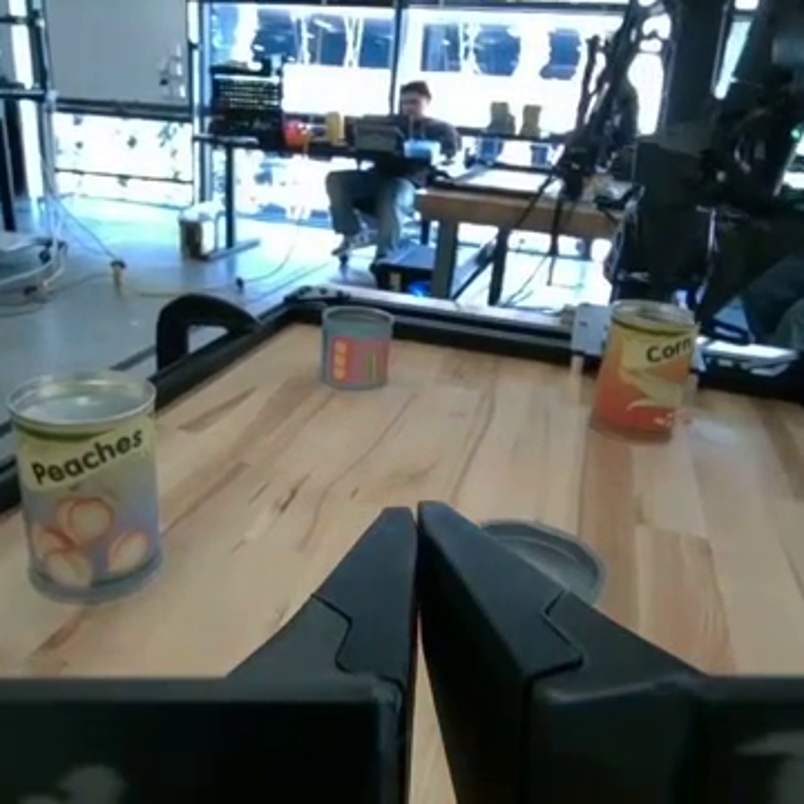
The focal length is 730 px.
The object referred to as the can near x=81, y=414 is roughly 115 millimeters long.
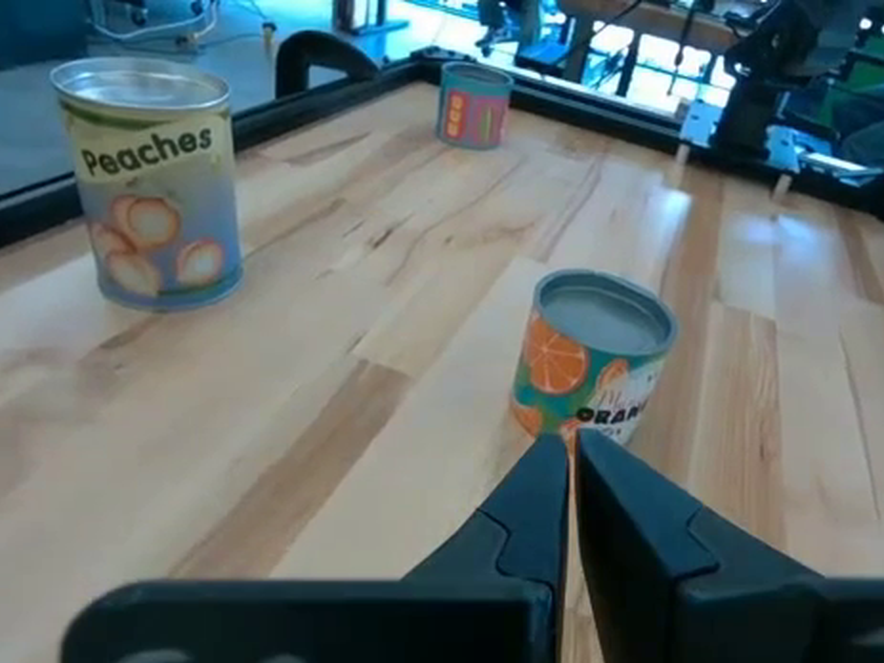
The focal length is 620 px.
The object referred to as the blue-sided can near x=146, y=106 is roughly 116 millimeters long.
